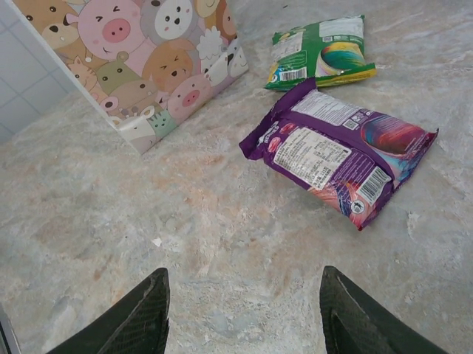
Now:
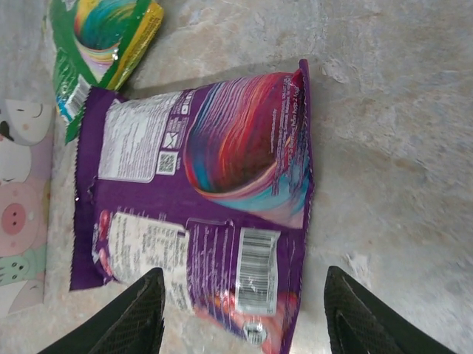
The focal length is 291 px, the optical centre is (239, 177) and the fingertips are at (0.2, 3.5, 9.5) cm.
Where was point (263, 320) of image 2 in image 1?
[366, 204]
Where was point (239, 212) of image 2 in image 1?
[381, 159]
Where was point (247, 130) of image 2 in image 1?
[397, 137]
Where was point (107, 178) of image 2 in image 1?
[303, 113]
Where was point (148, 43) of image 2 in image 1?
[352, 81]
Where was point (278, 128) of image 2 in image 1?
[412, 144]
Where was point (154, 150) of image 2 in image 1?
[345, 117]
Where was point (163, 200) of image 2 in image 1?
[340, 135]
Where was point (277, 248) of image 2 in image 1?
[385, 184]
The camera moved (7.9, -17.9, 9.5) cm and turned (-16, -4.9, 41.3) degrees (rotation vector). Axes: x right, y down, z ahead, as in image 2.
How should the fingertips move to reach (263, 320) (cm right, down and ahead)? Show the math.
Same point in image 1: (366, 204)
Lens distortion: small
Without the rotation = (366, 204) rotated by (16, 4.9, -41.3) degrees = (358, 18)
Disparity in y = 18 - 320 = -302 px
Pixels from centre = 18 - 177 = -159 px
Depth = (focal length * move down - pixels from centre * move ahead) / disparity = (291 * (-17.9) - (-159) * 9.5) / (-302) = (-5208.9 - (-1510.5)) / (-302) = -3698.4 / (-302) = 12.2 cm
Right of the camera = (x - centre x) * depth / focal length = (263 - 239) * 12.2 / 291 = 1.0 cm
Down from the camera = (y - centre y) * depth / focal length = (320 - 177) * 12.2 / 291 = 6.0 cm
Offset = (right, down, depth) - fingertips = (1.0, 6.0, 12.2) - (0.2, 3.5, 9.5) = (0.8, 2.5, 2.7) cm
Would closing now pinch that exact spot? no
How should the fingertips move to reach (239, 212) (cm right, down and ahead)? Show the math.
Same point in image 1: (381, 159)
Lens distortion: small
Without the rotation = (381, 159) rotated by (16, 4.9, -41.3) degrees = (342, -38)
Disparity in y = -38 - 212 = -250 px
Pixels from centre = -38 - 177 = -215 px
Depth = (focal length * move down - pixels from centre * move ahead) / disparity = (291 * (-17.9) - (-215) * 9.5) / (-250) = (-5208.9 - (-2042.5)) / (-250) = -3166.4 / (-250) = 12.7 cm
Right of the camera = (x - centre x) * depth / focal length = (239 - 239) * 12.7 / 291 = 0.0 cm
Down from the camera = (y - centre y) * depth / focal length = (212 - 177) * 12.7 / 291 = 1.5 cm
Offset = (right, down, depth) - fingertips = (0.0, 1.5, 12.7) - (0.2, 3.5, 9.5) = (-0.2, -2.0, 3.2) cm
Would closing now pinch that exact spot? no
